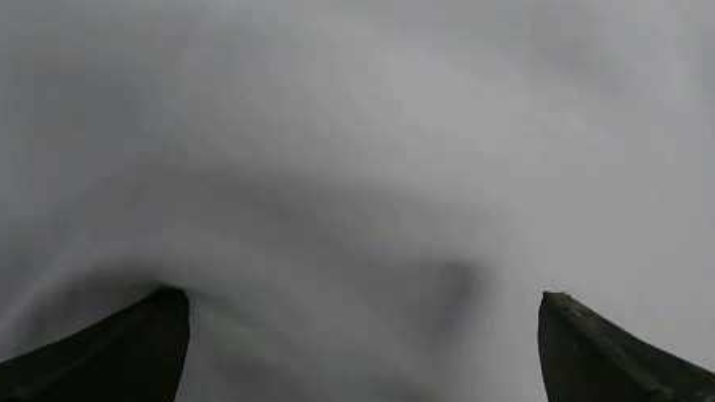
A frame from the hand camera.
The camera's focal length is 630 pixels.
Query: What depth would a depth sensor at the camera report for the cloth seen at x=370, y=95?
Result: roughly 15.0 centimetres
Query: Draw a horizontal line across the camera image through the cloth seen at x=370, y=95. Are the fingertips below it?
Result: yes
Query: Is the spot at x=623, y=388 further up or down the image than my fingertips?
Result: down
